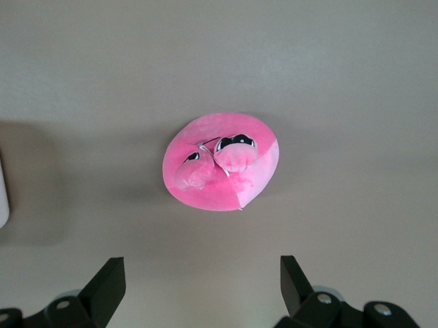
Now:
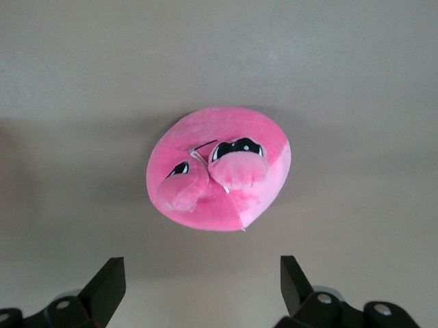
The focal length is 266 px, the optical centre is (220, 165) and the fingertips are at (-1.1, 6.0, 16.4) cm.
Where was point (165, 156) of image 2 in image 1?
[179, 150]
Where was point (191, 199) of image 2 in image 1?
[202, 177]
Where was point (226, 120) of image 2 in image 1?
[227, 122]
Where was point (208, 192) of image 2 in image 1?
[213, 176]
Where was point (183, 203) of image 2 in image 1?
[195, 180]
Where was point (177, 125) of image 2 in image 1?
[188, 126]
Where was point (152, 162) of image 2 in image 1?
[168, 155]
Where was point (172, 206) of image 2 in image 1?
[188, 182]
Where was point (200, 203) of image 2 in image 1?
[207, 185]
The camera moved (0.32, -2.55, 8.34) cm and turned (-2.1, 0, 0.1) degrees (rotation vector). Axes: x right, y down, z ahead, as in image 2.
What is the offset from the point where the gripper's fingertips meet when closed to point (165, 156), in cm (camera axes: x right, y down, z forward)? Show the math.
Match in image 1: (179, 150)
Lens distortion: small, but the point shifts too little to triangulate reliably
Estimated depth ≈ 29.8 cm
Right of the camera = (x - centre x) · depth / focal length = (165 - 220) · 29.8 / 266 = -6.2 cm
Down from the camera = (y - centre y) · depth / focal length = (156 - 165) · 29.8 / 266 = -1.0 cm
From the fingertips = (right, down, depth) - fingertips = (-6.2, -1.0, 29.8) - (-1.1, 6.0, 16.4) = (-5.1, -7.0, 13.4) cm
Between the fingers? no
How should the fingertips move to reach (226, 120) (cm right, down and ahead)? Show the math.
Match in image 1: (227, 122)
Lens distortion: small
With the camera's turn undone = (227, 122) rotated by (2.1, 0, -0.1) degrees = (227, 112)
Parallax in y = 112 - 120 = -8 px, too small to triangulate
Estimated depth ≈ 30.5 cm
Right of the camera = (x - centre x) · depth / focal length = (226 - 220) · 30.5 / 266 = 0.7 cm
Down from the camera = (y - centre y) · depth / focal length = (120 - 165) · 30.5 / 266 = -5.2 cm
From the fingertips = (right, down, depth) - fingertips = (0.7, -5.2, 30.5) - (-1.1, 6.0, 16.4) = (1.8, -11.2, 14.1) cm
Between the fingers? no
